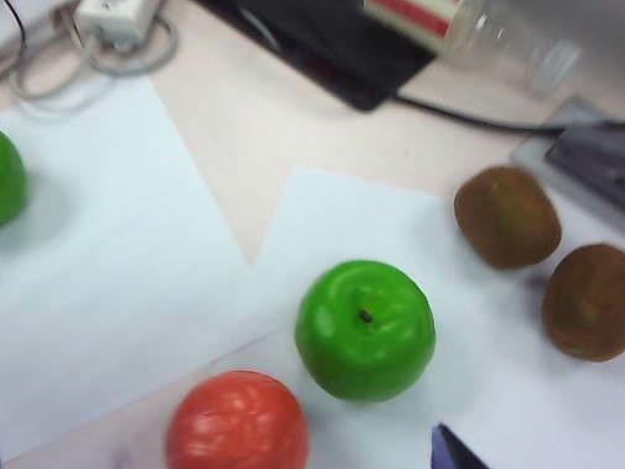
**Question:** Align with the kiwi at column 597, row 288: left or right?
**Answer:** Right, I think.

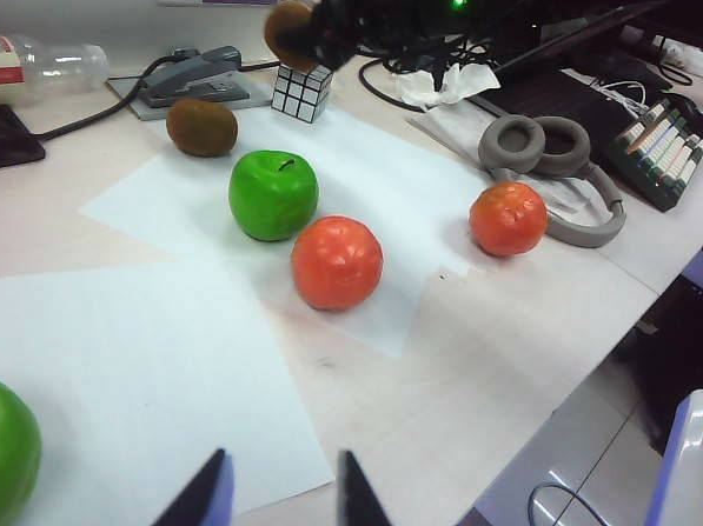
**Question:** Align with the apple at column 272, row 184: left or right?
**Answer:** Left, I think.

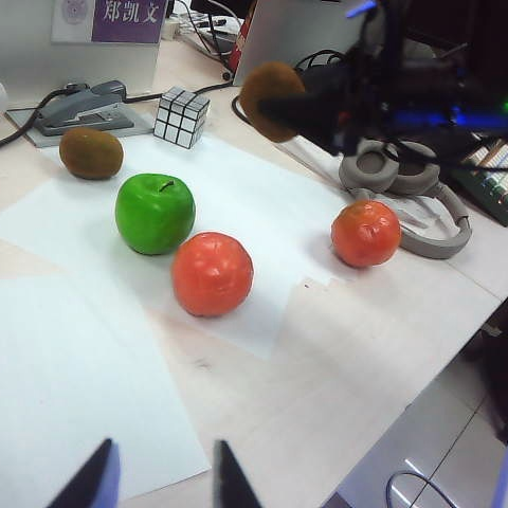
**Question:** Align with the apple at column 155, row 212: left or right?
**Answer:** Left, I think.

